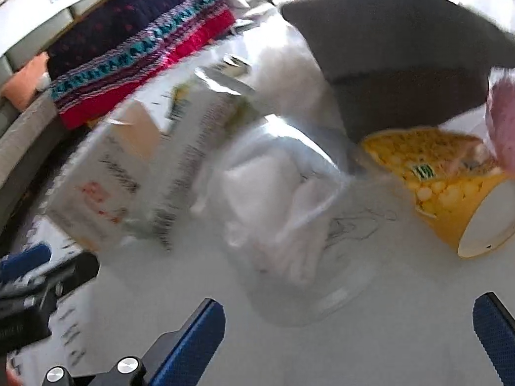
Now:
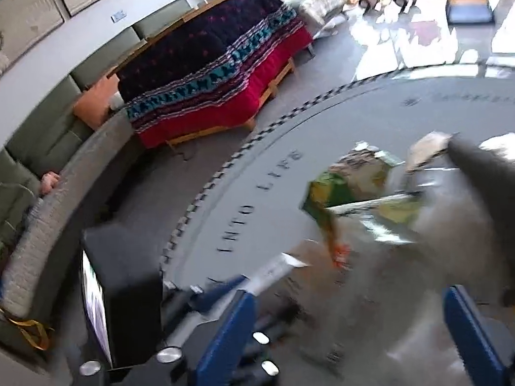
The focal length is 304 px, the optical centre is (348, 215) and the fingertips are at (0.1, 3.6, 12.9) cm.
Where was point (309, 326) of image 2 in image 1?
[135, 195]
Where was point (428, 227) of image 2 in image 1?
[258, 78]
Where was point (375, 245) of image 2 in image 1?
[207, 93]
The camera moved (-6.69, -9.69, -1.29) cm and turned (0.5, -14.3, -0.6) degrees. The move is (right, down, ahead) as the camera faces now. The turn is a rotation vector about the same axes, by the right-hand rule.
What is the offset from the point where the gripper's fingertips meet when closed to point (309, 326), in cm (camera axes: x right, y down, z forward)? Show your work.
In image 1: (135, 195)
Lens distortion: significant, but it mostly cancels in the depth
With the camera's turn undone = (135, 195) rotated by (-0.5, 14.3, 0.6) degrees = (233, 198)
Parallax in y = 198 − 326 = -128 px
Pixels from centre = 198 − 215 = -17 px
Depth = (focal length × move down − pixels from centre × move ahead) / parallax = (304 × (-9.69) − (-17) × (-1.29)) / (-128) = (-2945.76 − 21.93) / (-128) = -2967.69 / (-128) = 23.2 cm
Right of the camera ≈ -3.1 cm
Down from the camera ≈ 8.9 cm
Offset = (right, down, depth) − fingertips = (-3.1, 8.9, 23.2) − (0.1, 3.6, 12.9) = (-3.2, 5.3, 10.3) cm
Would the fingertips close on that exact spot? no
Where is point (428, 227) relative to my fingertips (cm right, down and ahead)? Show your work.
In image 1: (258, 78)
Lens distortion: too large to triangulate
Depth by eye ≈ 20.5 cm
Right of the camera ≈ 5.6 cm
Down from the camera ≈ 0.8 cm
Offset = (right, down, depth) − fingertips = (5.6, 0.8, 20.5) − (0.1, 3.6, 12.9) = (5.5, -2.8, 7.6) cm
Would the fingertips close on that exact spot? no
